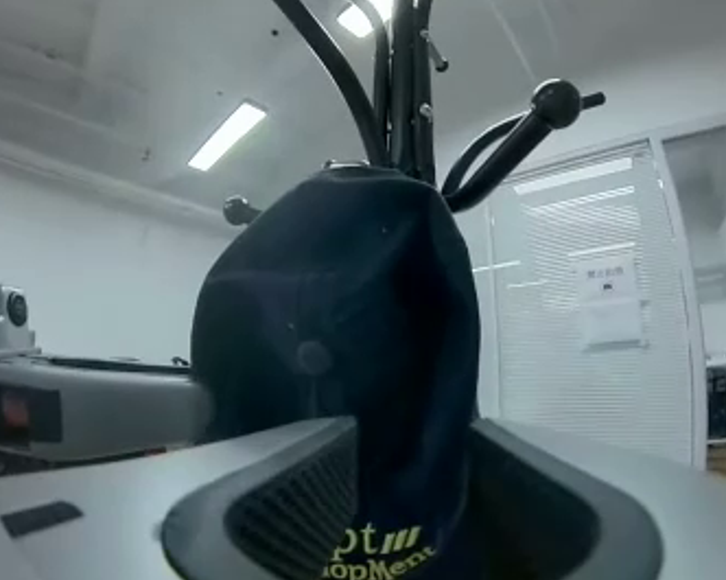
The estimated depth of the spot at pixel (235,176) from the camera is 4.05 meters.
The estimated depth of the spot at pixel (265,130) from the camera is 3.41 meters.
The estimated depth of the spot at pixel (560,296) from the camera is 1.65 meters.
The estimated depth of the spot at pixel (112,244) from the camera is 3.32 meters.
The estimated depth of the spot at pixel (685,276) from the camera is 1.18 meters.
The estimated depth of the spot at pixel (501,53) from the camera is 1.86 meters.
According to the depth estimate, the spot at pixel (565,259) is 1.65 meters from the camera.
